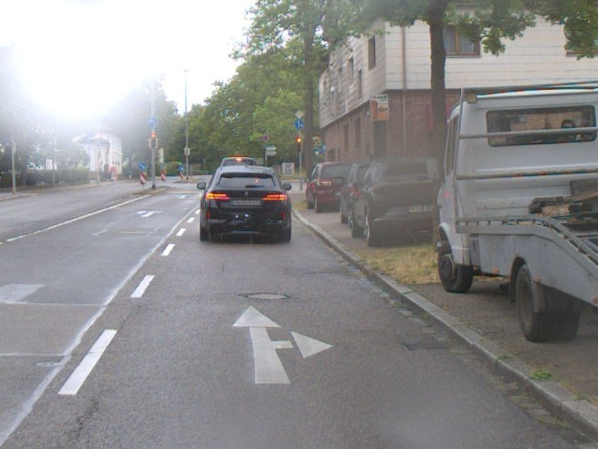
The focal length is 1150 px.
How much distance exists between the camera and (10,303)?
40.8 ft

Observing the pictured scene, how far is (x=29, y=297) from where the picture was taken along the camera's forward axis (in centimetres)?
1321

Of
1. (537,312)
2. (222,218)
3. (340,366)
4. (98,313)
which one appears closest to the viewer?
(340,366)

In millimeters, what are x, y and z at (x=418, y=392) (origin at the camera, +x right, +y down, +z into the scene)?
(816, 1093, 7971)

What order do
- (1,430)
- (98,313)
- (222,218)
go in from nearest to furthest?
(1,430) → (98,313) → (222,218)

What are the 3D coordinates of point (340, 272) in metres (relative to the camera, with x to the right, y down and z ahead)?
(0.60, 0.66, 16.86)

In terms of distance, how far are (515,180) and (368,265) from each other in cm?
514

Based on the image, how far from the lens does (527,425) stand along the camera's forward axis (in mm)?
7056

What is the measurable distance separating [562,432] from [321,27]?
33.3m

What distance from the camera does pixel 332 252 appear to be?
20065 millimetres

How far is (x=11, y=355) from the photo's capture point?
29.8 feet

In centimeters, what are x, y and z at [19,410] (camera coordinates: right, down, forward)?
(-175, 111, 720)

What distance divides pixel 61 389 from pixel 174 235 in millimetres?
16689

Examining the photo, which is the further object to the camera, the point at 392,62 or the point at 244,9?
the point at 244,9

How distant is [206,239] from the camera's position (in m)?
23.2

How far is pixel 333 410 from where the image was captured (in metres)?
7.37

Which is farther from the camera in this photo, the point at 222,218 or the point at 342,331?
the point at 222,218

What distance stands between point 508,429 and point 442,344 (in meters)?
3.46

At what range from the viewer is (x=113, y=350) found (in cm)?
938

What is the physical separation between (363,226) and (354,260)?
5007 mm

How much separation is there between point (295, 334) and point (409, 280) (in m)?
4.18

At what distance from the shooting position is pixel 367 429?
696 cm

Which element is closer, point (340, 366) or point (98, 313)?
point (340, 366)
